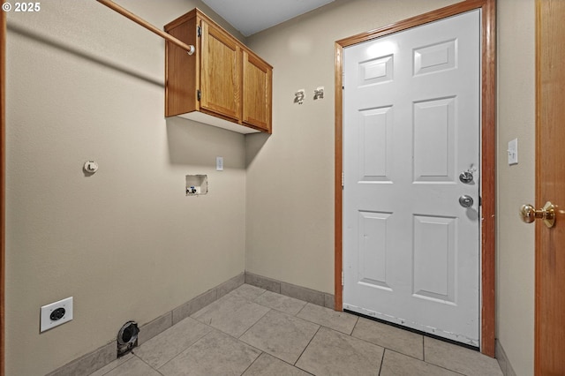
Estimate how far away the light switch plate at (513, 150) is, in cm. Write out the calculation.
Endpoints: (512, 139), (513, 165)
Real size ≈ 13.0 cm
Apparent size = √((513 − 512)² + (165 − 139)²) = 26 px
Focal length ≈ 230 px
Depth = focal length × real size ÷ apparent size = 230 × 13.0 ÷ 26 = 115.0 cm
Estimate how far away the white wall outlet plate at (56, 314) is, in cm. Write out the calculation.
Endpoints: (72, 296), (40, 332)
Real size ≈ 24.6 cm
Apparent size = √((72 − 40)² + (332 − 296)²) = 48 px
Depth = focal length × real size ÷ apparent size = 230 × 24.6 ÷ 48 = 117.9 cm
